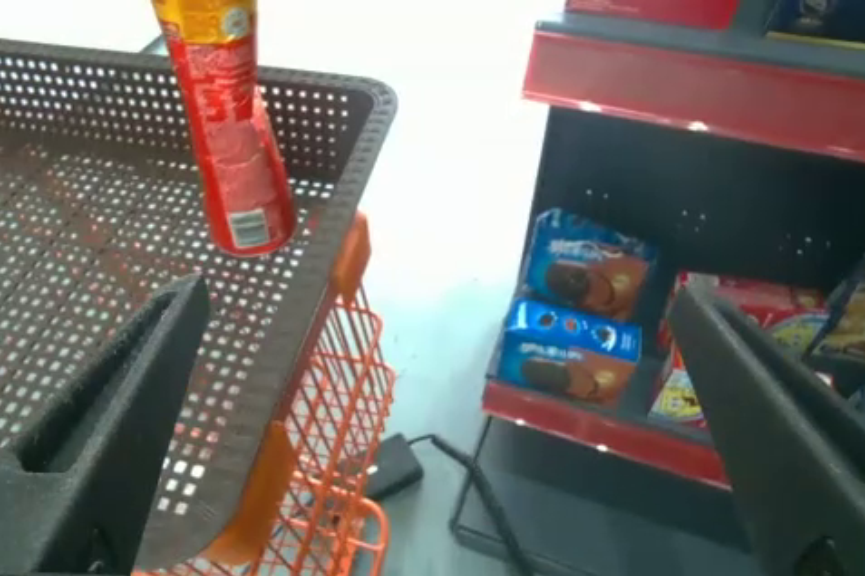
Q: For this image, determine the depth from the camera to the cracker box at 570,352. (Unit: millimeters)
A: approximately 654 mm
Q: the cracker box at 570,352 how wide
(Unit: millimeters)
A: approximately 141 mm
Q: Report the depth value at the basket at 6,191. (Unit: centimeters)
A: approximately 48.6 cm
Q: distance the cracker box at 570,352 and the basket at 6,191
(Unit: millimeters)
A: approximately 552 mm
